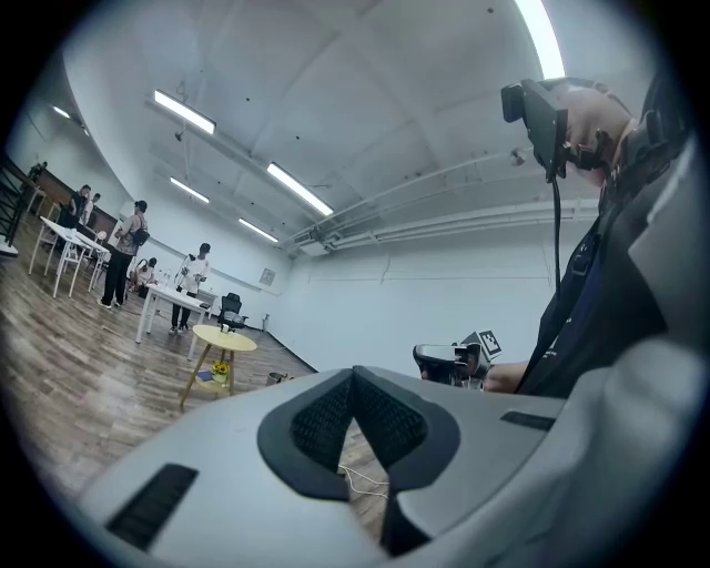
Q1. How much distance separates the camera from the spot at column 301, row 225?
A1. about 495.0 cm

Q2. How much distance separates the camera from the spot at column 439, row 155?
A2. about 218.4 cm

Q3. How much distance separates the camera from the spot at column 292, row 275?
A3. about 627.2 cm

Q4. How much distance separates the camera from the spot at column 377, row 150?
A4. about 241.0 cm

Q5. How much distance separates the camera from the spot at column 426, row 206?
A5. about 309.2 cm

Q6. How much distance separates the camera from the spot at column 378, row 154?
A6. about 247.9 cm

